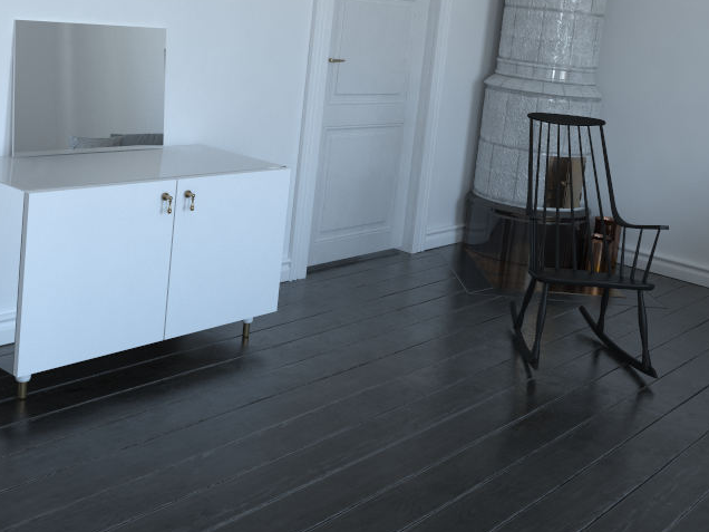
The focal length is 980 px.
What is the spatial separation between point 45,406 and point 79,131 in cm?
107

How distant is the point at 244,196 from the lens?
3873mm

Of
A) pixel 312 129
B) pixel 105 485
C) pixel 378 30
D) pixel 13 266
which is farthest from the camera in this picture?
pixel 378 30

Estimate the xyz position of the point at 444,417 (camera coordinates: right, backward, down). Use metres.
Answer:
(0.32, -3.64, 0.54)

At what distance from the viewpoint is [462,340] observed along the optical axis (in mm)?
4450

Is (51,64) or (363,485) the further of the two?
(51,64)

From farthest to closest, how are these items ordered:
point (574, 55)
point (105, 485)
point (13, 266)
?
point (574, 55)
point (13, 266)
point (105, 485)

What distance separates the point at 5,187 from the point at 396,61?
2713 mm

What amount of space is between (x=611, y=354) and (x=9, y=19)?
290 centimetres

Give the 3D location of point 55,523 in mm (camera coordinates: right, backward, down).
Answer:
(-789, -2733, 670)

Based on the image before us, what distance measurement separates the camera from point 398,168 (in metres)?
5.65

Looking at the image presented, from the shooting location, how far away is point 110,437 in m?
3.23

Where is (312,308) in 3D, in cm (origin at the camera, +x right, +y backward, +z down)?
(-19, -467, 19)

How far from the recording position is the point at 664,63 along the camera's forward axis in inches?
226

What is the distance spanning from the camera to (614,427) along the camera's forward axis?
3.71 meters

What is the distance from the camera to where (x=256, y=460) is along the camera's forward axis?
3.18m

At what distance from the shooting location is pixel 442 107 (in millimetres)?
5750

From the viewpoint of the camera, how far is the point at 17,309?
3252 millimetres

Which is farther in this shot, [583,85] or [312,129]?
[583,85]

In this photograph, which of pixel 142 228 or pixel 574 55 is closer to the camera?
pixel 142 228

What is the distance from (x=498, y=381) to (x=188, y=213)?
4.61ft

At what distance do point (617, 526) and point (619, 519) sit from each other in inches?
2.0

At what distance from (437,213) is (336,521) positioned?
3.32 m
